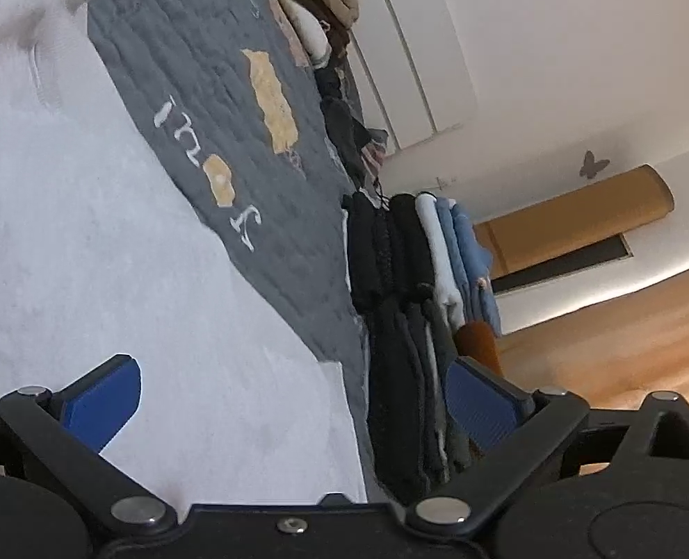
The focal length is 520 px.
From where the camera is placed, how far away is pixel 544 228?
2111 mm

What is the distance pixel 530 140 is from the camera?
209.3cm

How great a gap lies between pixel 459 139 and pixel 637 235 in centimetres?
89.6

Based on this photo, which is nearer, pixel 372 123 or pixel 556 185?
pixel 372 123

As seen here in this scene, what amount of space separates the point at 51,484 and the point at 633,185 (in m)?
2.42

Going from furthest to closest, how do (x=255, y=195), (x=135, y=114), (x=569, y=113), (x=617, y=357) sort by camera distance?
(x=569, y=113) > (x=617, y=357) > (x=255, y=195) > (x=135, y=114)

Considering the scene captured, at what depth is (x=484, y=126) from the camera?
2.01 m

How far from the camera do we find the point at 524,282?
2.09m

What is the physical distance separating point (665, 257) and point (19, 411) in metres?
2.27

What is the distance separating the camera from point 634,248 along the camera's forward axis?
1964 millimetres

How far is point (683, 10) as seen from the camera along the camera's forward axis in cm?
168.1

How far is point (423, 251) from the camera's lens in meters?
1.01

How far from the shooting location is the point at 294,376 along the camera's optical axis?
36.9 centimetres

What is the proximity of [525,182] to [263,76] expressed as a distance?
1716 millimetres

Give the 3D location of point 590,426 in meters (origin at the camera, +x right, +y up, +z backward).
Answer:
(0.049, -0.030, -0.093)

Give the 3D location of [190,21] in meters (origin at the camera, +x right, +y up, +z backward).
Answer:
(-0.182, 0.311, -0.553)

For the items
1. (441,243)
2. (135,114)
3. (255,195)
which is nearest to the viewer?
(135,114)

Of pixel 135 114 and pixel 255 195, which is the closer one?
pixel 135 114

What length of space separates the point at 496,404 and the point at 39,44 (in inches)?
9.39

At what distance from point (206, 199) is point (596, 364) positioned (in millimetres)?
1646

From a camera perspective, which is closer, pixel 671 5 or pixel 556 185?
pixel 671 5

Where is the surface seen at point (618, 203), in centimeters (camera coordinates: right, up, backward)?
(120.1, 30.5, -202.5)

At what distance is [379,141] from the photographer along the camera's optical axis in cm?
184.9
